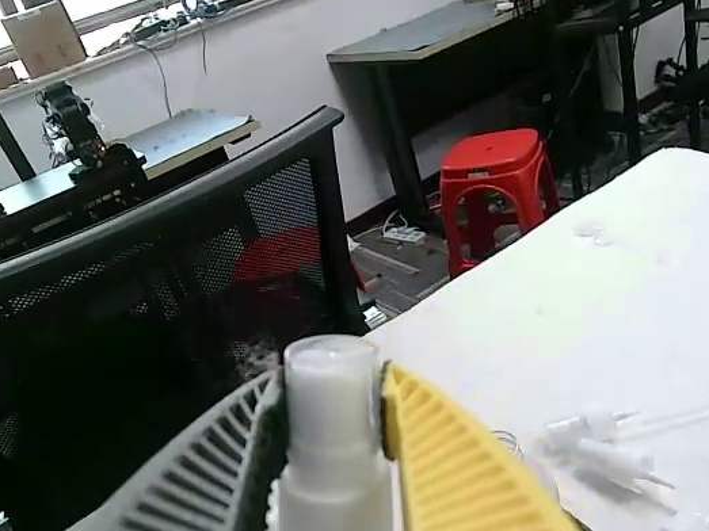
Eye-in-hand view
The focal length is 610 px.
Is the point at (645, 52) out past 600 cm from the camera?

no

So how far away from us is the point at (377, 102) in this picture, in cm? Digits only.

222.3

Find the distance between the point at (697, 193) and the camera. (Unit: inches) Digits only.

24.2

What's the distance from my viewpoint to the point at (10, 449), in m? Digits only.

0.571

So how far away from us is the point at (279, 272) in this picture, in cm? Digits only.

63.4

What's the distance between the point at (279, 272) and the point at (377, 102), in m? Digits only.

1.705

